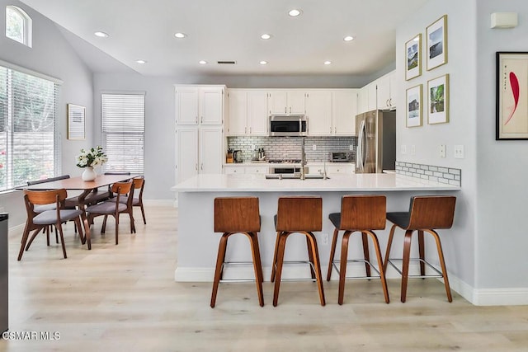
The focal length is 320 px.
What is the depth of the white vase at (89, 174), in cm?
453.1
